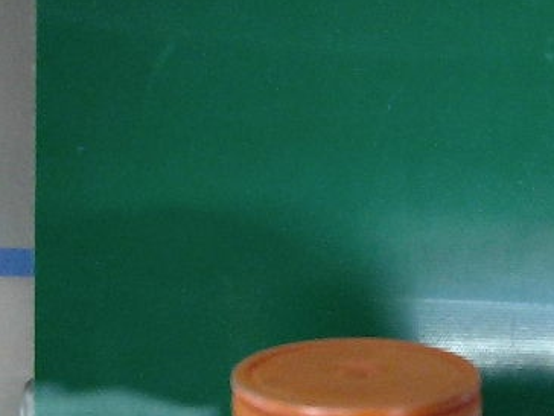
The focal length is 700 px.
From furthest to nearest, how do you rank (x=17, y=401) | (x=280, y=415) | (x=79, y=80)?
(x=17, y=401) > (x=79, y=80) > (x=280, y=415)

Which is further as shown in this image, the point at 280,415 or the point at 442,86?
the point at 442,86

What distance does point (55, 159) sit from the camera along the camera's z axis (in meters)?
0.16

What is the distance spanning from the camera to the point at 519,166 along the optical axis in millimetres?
162

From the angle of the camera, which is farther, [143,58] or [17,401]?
[17,401]

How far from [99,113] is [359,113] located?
2.26 inches

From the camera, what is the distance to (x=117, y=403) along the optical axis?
0.16 m

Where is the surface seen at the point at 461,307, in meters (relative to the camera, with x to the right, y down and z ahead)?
(0.044, 0.023, 0.164)

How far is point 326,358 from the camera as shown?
0.14 metres

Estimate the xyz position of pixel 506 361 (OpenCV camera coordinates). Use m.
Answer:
(0.055, 0.037, 0.166)

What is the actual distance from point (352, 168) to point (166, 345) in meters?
0.06

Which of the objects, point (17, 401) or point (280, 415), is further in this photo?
point (17, 401)

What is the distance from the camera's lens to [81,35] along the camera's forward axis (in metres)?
0.15

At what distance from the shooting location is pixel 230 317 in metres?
0.16

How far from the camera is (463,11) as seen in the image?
0.520 ft

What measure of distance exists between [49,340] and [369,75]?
9.3 centimetres

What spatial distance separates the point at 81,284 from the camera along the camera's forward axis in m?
0.16

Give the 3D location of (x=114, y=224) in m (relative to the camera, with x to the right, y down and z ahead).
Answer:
(-0.036, 0.004, 0.158)

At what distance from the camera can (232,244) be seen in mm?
160

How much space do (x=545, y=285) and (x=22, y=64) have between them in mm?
169

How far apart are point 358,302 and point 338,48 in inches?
2.28

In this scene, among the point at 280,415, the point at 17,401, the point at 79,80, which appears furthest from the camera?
the point at 17,401
